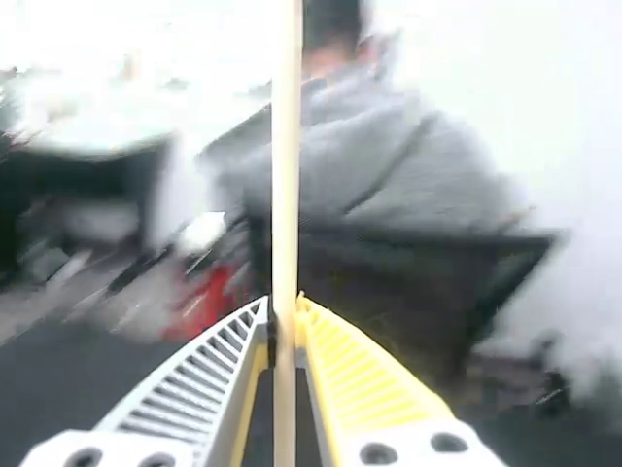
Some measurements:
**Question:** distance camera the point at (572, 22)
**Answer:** 1.044 meters

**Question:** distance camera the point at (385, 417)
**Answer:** 0.081 meters

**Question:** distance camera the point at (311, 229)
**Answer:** 0.617 meters

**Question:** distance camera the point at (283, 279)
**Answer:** 0.128 meters

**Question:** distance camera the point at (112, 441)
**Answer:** 0.071 meters

